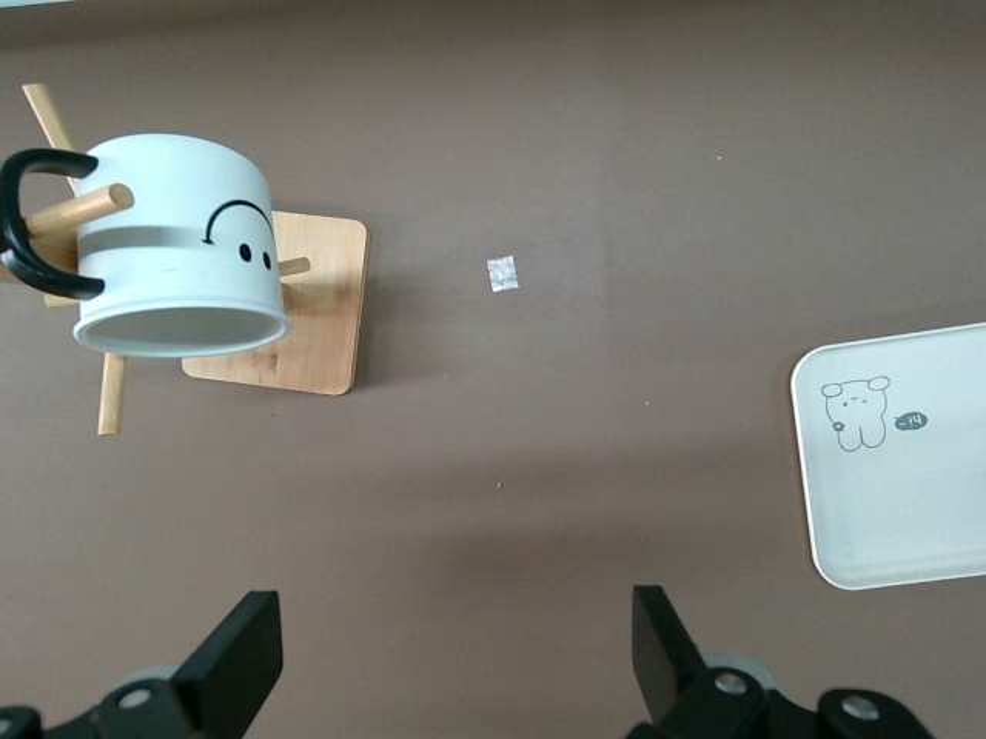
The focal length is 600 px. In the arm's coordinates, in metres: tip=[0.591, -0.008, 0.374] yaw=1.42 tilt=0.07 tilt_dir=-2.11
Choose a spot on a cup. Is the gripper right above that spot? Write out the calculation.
Cup: pixel (177, 247)
Spot straight below the gripper: (516, 418)
Gap right in the picture ~ -0.136 m
Gap up in the picture ~ 0.116 m
Picture right, in the arm's axes = (cos(yaw), sin(yaw)) = (cos(1.42), sin(1.42)) = (0.150, 0.989)
Picture up, in the arm's axes = (-sin(yaw), cos(yaw)) = (-0.989, 0.150)
Move = gap right * picture right + gap up * picture up = -0.136 * (0.150, 0.989) + 0.116 * (-0.989, 0.150) = (-0.135, -0.117) m
Goal = tip + move = (0.591, -0.008) + (-0.135, -0.117) = (0.456, -0.125) m
Length of the move = sqrt((-0.135)**2 + (-0.117)**2) = 0.179 m
Lined up (within 0.02 m)? 0.179 >= 0.02, so no
